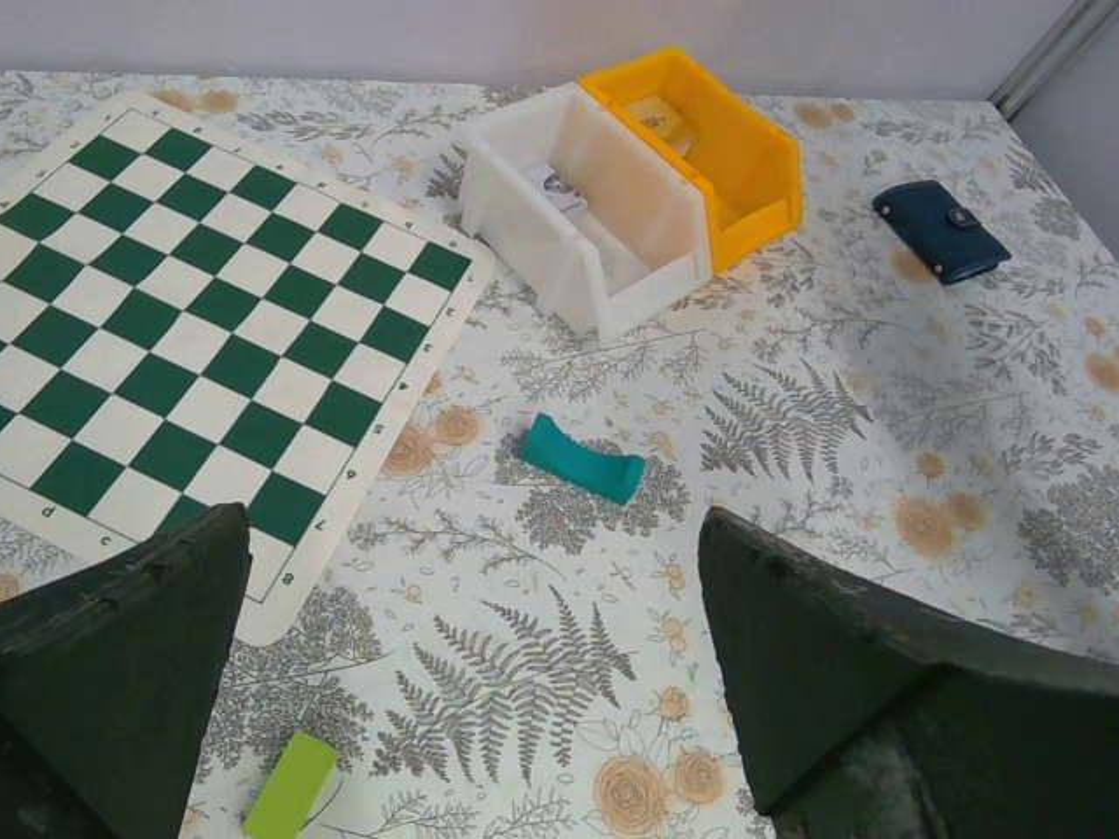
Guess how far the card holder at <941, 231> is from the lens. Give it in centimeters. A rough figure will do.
67 centimeters.
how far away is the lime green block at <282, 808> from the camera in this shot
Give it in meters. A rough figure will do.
0.35 meters.
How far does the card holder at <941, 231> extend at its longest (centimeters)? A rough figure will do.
11 centimeters.
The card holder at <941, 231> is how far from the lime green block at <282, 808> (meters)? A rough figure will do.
0.69 meters.
